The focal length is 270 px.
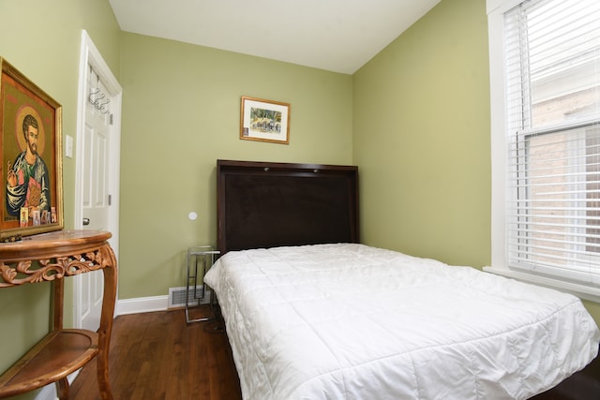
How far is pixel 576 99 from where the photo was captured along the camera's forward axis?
1.41 meters

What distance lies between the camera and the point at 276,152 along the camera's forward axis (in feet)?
9.95

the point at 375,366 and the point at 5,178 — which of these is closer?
the point at 375,366

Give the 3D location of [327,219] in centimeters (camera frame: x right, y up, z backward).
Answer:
(31, -22, -301)

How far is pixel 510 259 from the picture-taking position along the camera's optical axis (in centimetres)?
168

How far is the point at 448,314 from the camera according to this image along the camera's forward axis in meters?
1.06

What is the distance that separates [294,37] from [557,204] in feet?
8.22

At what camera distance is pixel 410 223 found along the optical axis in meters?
2.46

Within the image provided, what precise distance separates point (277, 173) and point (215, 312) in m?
1.51

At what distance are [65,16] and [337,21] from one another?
1.98m

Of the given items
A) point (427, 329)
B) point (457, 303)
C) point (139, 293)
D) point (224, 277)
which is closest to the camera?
point (427, 329)

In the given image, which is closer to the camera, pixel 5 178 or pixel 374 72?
pixel 5 178

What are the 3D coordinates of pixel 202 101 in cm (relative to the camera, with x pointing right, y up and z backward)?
(-102, 103, -278)

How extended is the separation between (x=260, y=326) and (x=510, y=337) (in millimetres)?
924

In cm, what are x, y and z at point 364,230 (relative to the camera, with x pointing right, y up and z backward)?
(75, -36, -311)

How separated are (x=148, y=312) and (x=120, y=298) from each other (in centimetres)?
29

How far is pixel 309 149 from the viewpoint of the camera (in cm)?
319

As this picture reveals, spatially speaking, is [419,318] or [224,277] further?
[224,277]

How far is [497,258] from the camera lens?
174cm

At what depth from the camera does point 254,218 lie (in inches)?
109

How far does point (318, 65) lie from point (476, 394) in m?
3.25

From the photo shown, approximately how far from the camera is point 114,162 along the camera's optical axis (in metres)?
2.42

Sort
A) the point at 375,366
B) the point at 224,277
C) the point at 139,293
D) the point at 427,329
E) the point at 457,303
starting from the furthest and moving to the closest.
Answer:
the point at 139,293 > the point at 224,277 > the point at 457,303 > the point at 427,329 > the point at 375,366
